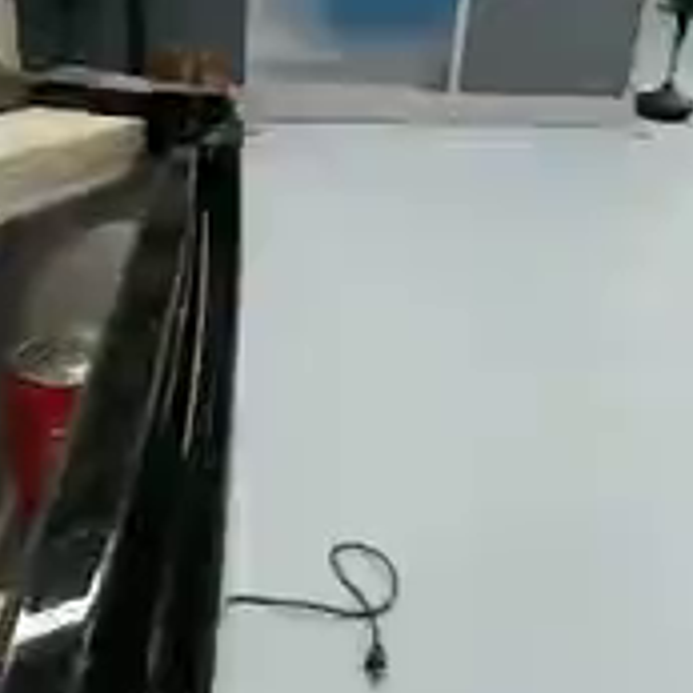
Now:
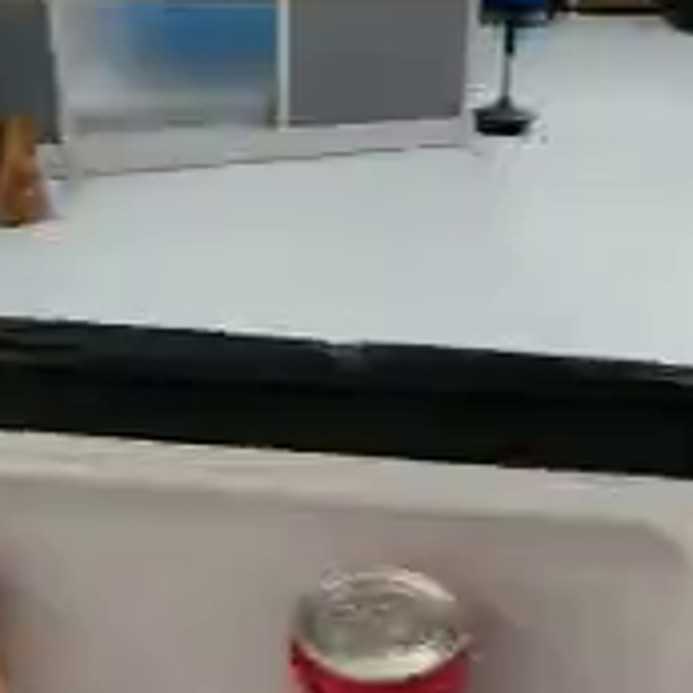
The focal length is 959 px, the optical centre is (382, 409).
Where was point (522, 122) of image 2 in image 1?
[685, 109]
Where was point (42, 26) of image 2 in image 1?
out of view
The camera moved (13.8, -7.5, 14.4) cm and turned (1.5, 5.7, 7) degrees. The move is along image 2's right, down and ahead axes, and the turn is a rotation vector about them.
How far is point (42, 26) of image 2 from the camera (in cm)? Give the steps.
In image 1: out of view, so can't triangulate
Depth by eye ≈ 338.2 cm
